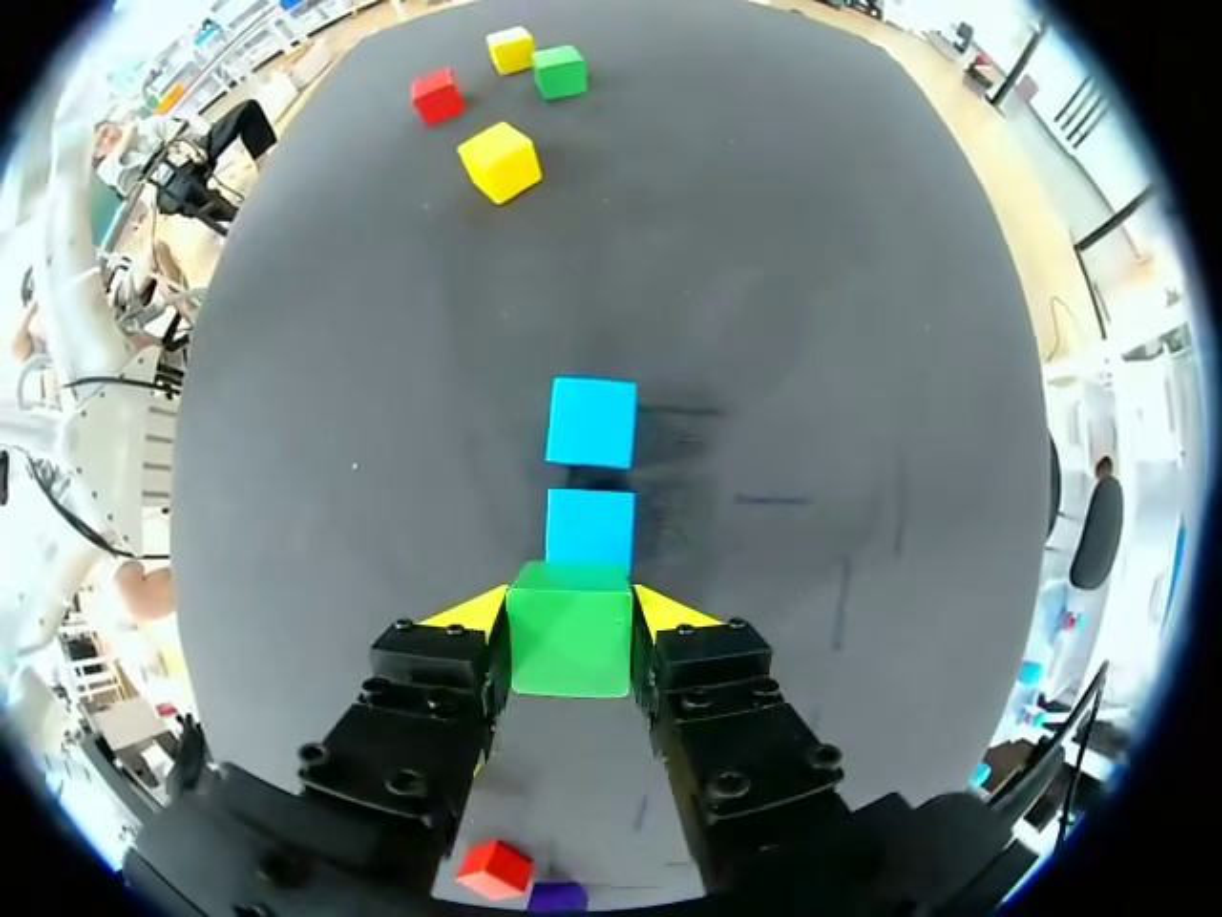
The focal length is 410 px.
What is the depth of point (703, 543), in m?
0.161
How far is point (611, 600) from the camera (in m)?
0.090
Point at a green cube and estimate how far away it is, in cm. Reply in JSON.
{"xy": [569, 610], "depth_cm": 9.0}
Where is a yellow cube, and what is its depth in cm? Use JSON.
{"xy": [499, 157], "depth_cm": 15.8}
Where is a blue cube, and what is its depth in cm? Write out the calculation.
Location: (592, 428)
Edges: (588, 464), (595, 379)
Span in the image = sqrt((595 - 588)^2 + (464 - 379)^2) = 85 px
Actual span ≈ 3.0 cm
Depth = focal length * actual span / span in the image = 410 * 3.0 / 85 = 14.5 cm
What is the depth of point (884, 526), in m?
0.152
